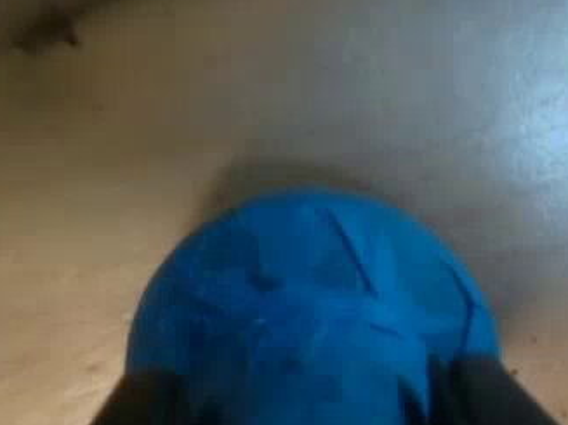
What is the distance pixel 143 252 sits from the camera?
0.163 meters

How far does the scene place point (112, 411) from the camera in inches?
4.10

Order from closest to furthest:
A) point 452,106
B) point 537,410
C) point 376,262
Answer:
point 537,410
point 376,262
point 452,106

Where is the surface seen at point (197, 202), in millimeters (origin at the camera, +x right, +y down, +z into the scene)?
(-13, -2, 160)

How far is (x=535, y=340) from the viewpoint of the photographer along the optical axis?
0.160 meters

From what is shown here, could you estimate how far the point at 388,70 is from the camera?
153 millimetres

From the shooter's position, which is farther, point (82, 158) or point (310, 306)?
point (82, 158)

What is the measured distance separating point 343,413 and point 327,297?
2.5 centimetres

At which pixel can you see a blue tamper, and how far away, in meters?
(310, 300), 0.122 meters

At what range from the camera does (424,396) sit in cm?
11.1

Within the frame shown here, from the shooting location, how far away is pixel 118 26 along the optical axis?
0.509 feet

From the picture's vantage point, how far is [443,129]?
15.4 cm

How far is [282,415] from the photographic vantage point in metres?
0.099

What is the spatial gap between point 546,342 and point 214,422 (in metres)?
0.074

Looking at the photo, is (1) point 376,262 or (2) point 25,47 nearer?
(1) point 376,262

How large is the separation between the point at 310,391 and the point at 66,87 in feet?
0.247

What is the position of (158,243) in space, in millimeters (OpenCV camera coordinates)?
(-19, 5, 163)
